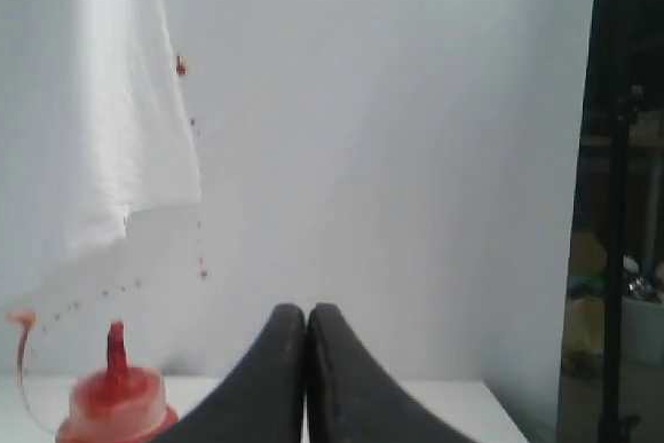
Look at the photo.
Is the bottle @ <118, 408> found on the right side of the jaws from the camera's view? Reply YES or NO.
NO
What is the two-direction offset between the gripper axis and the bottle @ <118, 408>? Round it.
10 centimetres left, then 13 centimetres down.
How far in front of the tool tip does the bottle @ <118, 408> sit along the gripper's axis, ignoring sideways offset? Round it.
16 centimetres forward.
